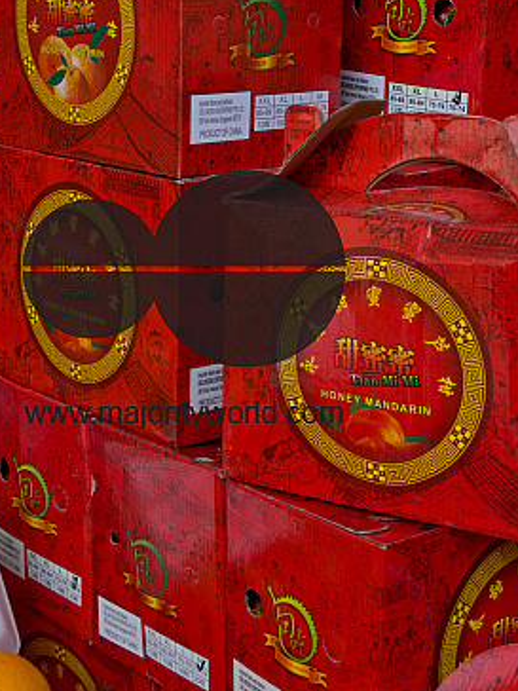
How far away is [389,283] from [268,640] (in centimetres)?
40

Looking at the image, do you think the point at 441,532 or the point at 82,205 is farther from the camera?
the point at 82,205

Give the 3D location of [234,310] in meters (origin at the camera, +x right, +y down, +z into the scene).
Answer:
(-0.02, -0.04, 1.32)

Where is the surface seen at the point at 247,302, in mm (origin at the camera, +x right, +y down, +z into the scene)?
(-11, -42, 1306)

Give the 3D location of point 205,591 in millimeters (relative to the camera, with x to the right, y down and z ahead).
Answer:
(-57, 261, 1420)

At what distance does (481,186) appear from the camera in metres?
1.29

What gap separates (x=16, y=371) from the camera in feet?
5.42

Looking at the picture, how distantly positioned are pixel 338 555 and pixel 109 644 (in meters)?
0.47

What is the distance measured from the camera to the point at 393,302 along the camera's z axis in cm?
118

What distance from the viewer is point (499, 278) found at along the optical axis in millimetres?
1115

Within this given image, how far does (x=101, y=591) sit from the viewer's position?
1591 mm

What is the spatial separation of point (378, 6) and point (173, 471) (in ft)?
1.91

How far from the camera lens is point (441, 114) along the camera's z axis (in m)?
1.21

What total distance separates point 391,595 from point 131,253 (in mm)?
466

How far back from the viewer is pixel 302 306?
1.25 metres

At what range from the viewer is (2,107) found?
160 centimetres

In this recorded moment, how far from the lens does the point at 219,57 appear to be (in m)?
1.35

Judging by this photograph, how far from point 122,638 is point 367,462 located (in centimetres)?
49

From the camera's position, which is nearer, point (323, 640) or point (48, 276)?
point (323, 640)

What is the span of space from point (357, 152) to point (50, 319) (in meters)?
0.48
